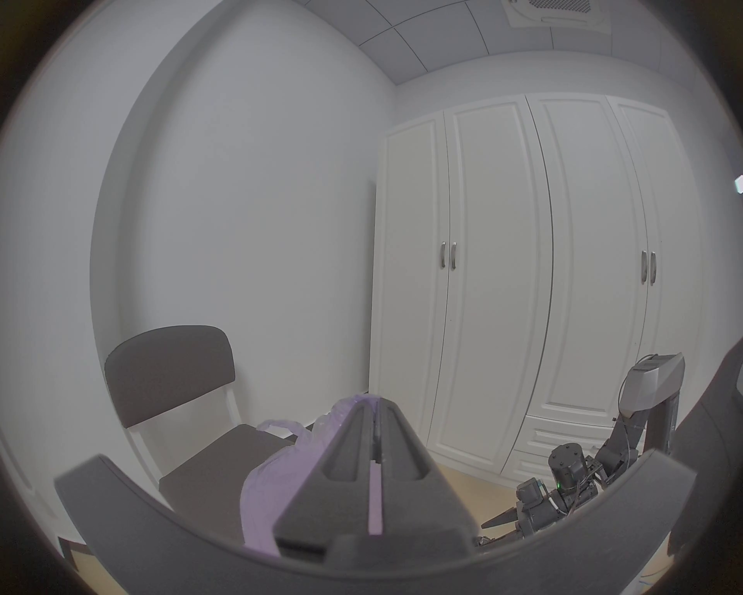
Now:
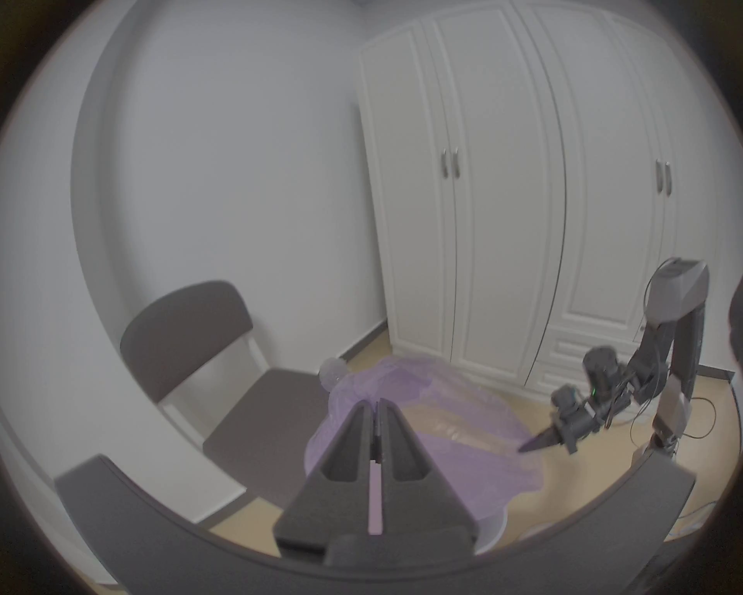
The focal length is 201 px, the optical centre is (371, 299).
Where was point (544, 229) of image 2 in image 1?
[528, 324]
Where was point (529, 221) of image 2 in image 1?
[515, 316]
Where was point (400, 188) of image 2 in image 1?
[399, 271]
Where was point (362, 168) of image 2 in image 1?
[367, 244]
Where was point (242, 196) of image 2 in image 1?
[254, 250]
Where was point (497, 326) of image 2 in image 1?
[477, 414]
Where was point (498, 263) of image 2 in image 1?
[482, 354]
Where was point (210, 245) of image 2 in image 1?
[212, 288]
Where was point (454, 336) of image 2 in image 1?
[433, 419]
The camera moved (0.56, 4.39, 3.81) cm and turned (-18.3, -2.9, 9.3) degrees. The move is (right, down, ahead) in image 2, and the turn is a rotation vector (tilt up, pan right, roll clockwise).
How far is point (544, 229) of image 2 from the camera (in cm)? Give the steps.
Same point in image 1: (528, 324)
Lens distortion: too large to triangulate
Depth by eye ≈ 52.8 cm
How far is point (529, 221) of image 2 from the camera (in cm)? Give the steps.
Same point in image 1: (515, 316)
Lens distortion: too large to triangulate
Depth by eye ≈ 55.2 cm
